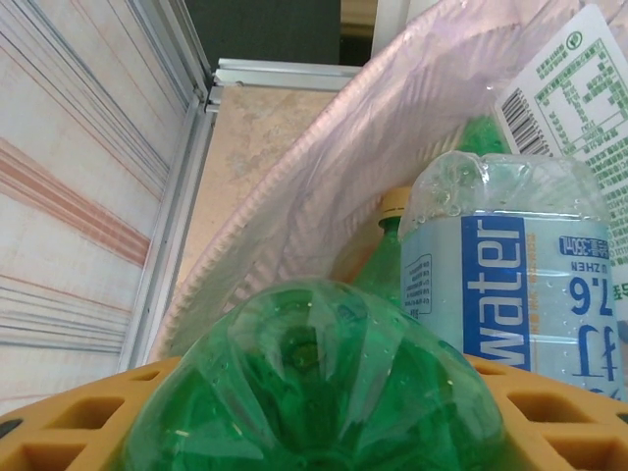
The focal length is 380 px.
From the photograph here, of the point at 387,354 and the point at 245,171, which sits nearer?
the point at 387,354

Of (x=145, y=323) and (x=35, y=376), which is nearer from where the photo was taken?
(x=35, y=376)

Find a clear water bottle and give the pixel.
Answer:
(510, 285)

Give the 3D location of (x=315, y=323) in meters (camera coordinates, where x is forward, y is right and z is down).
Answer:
(0.065, 0.001, 0.015)

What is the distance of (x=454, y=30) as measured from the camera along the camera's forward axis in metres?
0.139

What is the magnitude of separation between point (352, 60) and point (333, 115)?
0.478 meters

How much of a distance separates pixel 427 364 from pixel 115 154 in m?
0.399

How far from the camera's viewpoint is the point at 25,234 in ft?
0.949

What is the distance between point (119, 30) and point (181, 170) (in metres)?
0.169

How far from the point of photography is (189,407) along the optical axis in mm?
57

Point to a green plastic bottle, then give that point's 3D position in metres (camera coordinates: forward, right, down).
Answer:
(314,392), at (0.058, 0.001, 0.024)

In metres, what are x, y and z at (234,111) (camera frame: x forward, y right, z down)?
(0.486, -0.097, -0.155)

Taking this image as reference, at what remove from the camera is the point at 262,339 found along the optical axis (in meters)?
0.065

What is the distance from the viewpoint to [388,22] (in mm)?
499

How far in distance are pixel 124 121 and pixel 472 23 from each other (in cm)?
35.3

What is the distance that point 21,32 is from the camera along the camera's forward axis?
26.6cm

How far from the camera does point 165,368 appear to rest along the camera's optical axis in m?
0.084

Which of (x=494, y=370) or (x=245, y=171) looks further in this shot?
(x=245, y=171)

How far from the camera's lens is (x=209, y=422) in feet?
0.183
